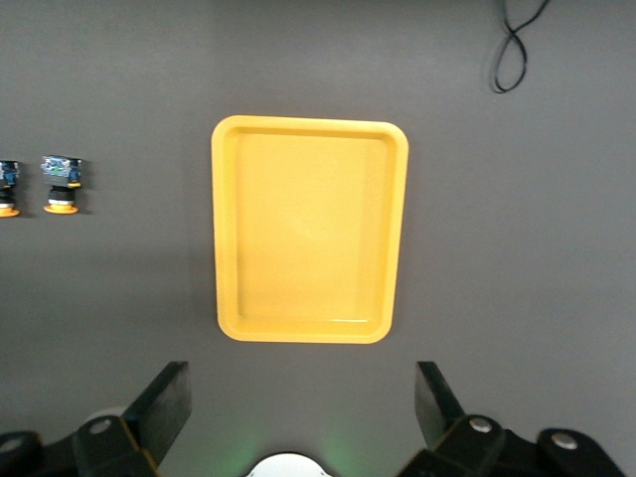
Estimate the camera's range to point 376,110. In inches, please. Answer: 21.2
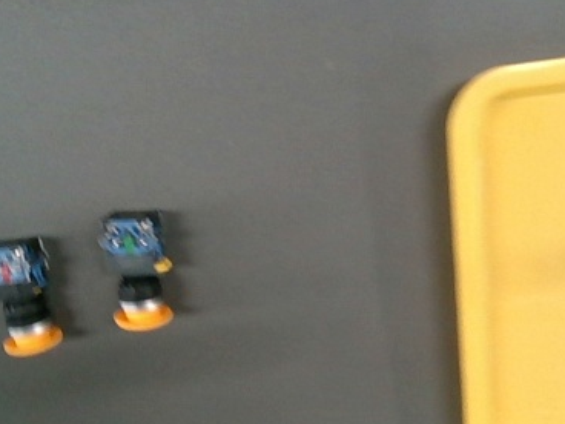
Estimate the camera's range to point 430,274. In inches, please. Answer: 16.6
